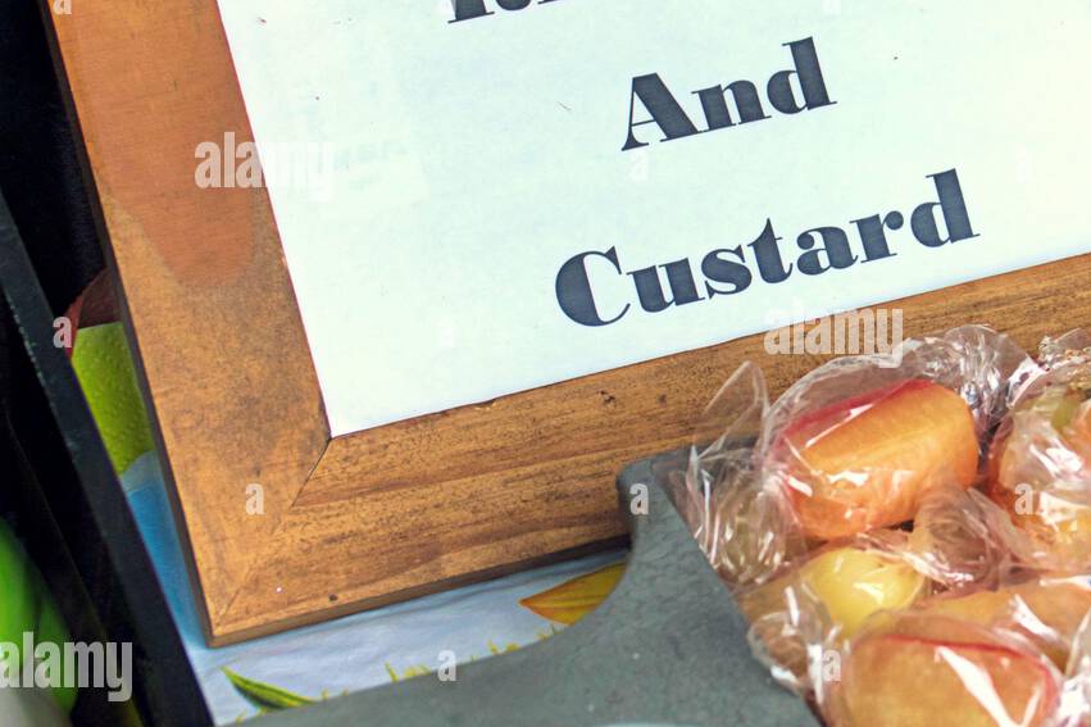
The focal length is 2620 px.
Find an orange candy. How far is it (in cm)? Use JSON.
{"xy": [940, 700], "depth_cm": 35.1}
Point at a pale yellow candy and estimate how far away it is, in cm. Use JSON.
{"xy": [840, 586], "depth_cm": 37.8}
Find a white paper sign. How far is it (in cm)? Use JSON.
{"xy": [681, 85], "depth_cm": 42.5}
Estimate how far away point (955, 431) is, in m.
0.396
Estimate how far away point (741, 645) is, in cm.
36.5
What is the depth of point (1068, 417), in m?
0.401
